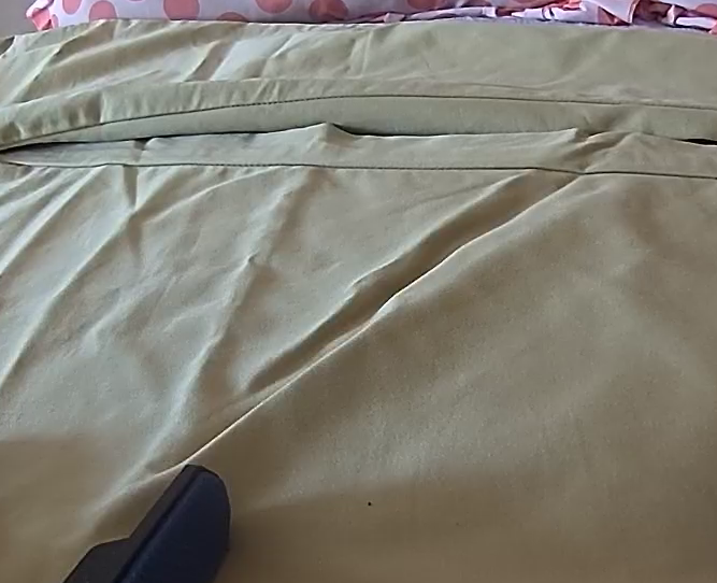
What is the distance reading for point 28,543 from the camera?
0.12 metres

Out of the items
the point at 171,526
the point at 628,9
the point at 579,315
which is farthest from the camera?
the point at 628,9

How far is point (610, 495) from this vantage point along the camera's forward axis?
0.367 feet

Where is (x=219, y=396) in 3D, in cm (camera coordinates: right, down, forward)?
(-3.2, 2.4, 15.0)

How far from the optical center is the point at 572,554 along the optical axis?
0.10m

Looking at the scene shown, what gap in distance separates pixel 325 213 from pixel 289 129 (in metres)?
0.08

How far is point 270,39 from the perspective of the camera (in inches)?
15.85

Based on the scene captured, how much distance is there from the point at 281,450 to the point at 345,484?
1.6 centimetres

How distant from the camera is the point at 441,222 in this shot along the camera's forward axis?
0.646 ft

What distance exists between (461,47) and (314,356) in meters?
0.23

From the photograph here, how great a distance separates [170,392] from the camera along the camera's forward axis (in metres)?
0.15

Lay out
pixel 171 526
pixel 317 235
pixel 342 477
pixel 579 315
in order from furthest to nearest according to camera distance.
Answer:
1. pixel 317 235
2. pixel 579 315
3. pixel 342 477
4. pixel 171 526

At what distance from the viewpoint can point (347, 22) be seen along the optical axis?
0.46 meters

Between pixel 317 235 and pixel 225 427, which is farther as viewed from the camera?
pixel 317 235

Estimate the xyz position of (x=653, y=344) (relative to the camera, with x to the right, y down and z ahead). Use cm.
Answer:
(6.7, 1.3, 14.2)

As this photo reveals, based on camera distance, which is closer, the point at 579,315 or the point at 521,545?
the point at 521,545

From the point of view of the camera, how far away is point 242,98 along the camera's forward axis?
0.28 m

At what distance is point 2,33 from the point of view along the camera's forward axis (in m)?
0.74

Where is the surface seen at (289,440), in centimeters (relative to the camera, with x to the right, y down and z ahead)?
(-1.5, 3.0, 13.5)

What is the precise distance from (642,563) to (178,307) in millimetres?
136

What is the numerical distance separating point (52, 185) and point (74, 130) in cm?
3.6

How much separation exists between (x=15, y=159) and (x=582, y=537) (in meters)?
0.32

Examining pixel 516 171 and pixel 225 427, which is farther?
pixel 516 171
